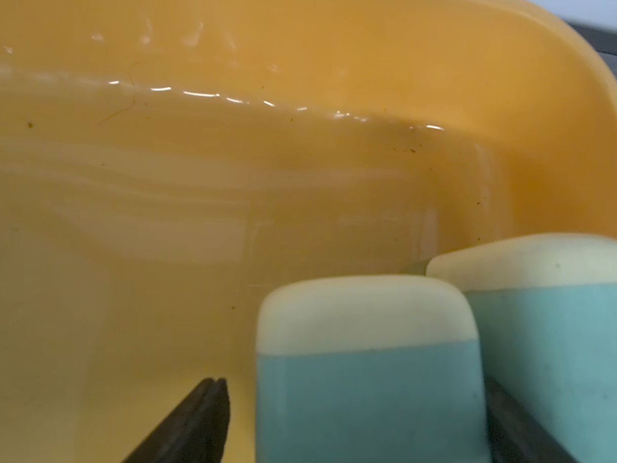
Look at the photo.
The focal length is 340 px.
In this camera frame, is the yellow plastic bin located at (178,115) above or below where the gripper is pointing, i.e. should it move up or down?
(A) up (B) down
Answer:
A
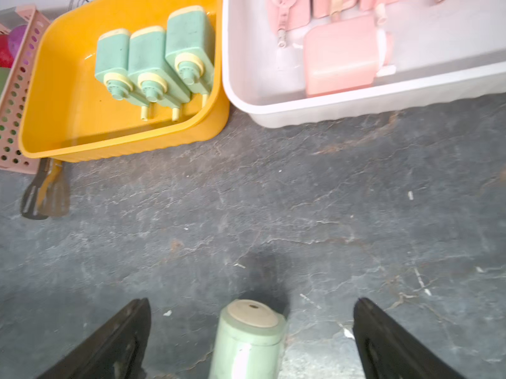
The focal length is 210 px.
In this camera frame, is the pink sharpener located at (346,48) above or below where the gripper is pointing, i.e. should it move up or down?
(A) down (B) up
Answer:
B
